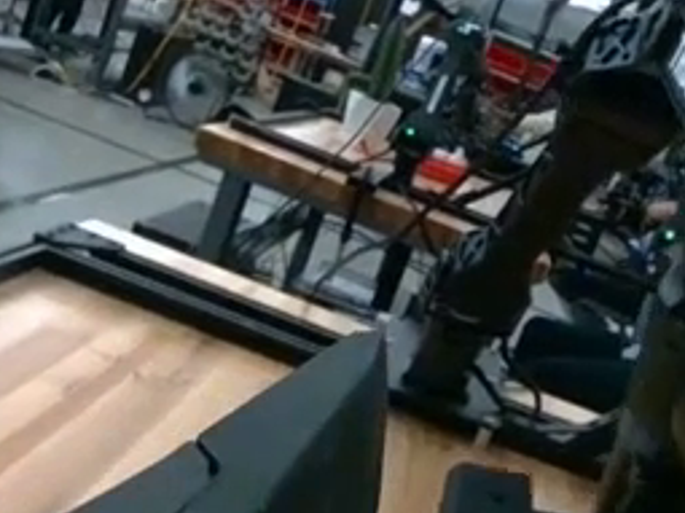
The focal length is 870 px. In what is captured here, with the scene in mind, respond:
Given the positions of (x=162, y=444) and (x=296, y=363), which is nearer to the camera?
(x=162, y=444)

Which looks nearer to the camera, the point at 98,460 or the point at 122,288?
the point at 98,460

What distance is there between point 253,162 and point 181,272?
36.04 inches

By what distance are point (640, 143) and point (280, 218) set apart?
1.785m

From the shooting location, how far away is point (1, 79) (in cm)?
505.5

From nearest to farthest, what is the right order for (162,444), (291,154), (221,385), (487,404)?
(162,444)
(221,385)
(487,404)
(291,154)

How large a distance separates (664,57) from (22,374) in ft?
1.521

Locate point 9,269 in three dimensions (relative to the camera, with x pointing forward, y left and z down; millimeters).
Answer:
(770, 268, 10)

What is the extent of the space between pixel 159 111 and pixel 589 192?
4.694 meters

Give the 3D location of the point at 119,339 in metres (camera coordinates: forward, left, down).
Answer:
(0.729, 0.171, 0.065)

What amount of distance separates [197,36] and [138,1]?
52.2cm

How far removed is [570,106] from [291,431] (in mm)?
485

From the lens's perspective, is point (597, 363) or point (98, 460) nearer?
point (98, 460)

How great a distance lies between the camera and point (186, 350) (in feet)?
2.476

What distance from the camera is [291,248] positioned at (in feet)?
7.979

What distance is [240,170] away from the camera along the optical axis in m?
1.780

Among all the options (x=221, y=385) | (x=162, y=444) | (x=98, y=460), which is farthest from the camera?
(x=221, y=385)

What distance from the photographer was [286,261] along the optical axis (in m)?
2.414

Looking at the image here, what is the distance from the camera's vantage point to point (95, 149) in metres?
4.685

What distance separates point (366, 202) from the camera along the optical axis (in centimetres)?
176.6

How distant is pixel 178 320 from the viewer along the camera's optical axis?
2.638ft

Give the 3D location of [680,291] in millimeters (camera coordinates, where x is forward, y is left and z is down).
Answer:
(306, -125, 13)

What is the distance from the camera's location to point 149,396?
657 mm
